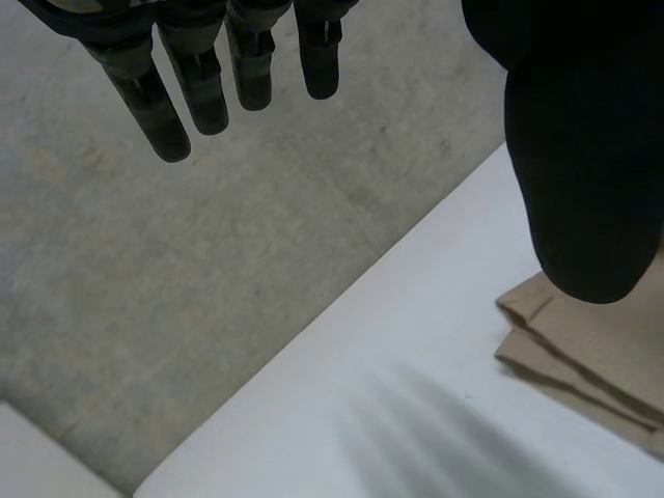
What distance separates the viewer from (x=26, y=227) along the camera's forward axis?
570mm

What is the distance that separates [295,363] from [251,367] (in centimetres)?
11.5

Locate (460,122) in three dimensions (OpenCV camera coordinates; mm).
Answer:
(233, -238, 744)

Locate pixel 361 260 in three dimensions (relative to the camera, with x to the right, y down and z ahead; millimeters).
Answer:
(50, 15, 711)

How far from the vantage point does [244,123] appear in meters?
0.641

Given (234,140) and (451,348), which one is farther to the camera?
(234,140)

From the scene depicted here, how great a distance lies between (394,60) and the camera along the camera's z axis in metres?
0.700

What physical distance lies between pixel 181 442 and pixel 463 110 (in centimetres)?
75.0

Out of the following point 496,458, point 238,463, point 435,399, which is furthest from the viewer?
point 238,463

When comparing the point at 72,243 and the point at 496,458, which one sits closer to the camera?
the point at 496,458

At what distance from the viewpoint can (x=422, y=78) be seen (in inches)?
28.24

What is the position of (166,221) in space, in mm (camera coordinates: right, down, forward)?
(-254, -47, 620)

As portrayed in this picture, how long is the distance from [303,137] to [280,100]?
2.69 inches

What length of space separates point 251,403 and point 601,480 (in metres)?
0.469

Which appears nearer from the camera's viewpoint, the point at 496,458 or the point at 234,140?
the point at 496,458

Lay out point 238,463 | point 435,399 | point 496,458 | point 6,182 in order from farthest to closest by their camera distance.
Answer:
point 6,182, point 238,463, point 435,399, point 496,458

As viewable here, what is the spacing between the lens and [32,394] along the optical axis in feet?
1.931

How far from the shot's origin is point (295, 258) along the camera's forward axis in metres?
0.679

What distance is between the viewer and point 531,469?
0.773ft

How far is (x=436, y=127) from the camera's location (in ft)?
2.400

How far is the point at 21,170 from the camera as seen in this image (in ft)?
1.847

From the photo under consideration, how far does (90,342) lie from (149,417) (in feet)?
0.486

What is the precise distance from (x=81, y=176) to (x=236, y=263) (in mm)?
253
